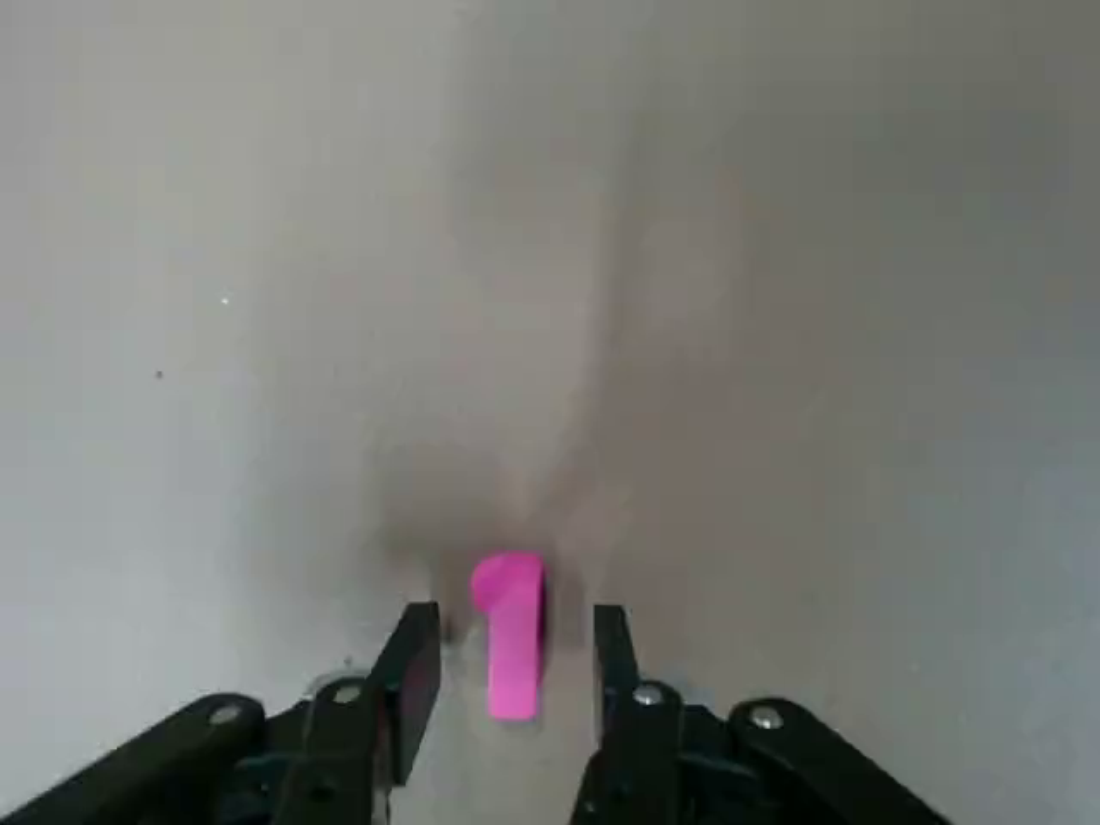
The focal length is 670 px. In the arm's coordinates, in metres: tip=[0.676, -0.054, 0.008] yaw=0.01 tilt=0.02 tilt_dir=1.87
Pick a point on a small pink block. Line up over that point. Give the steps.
Small pink block: pixel (506, 583)
Where the gripper would land: (517, 638)
Offset right in the picture ≈ -0.002 m
Offset up in the picture ≈ 0.013 m
Picture right, in the arm's axes = (cos(yaw), sin(yaw)) = (cos(0.01), sin(0.01)) = (1.000, 0.010)
Picture up, in the arm's axes = (-sin(yaw), cos(yaw)) = (-0.010, 1.000)
Move = offset right × picture right + offset up × picture up = -0.002 × (1.000, 0.010) + 0.013 × (-0.010, 1.000) = (-0.002, 0.013) m
Goal = tip + move = (0.676, -0.054) + (-0.002, 0.013) = (0.674, -0.041) m
Distance to move = √((-0.002)² + 0.013²) = 0.013 m
Already lined up (within 0.02 m)? 0.013 < 0.02, so yes
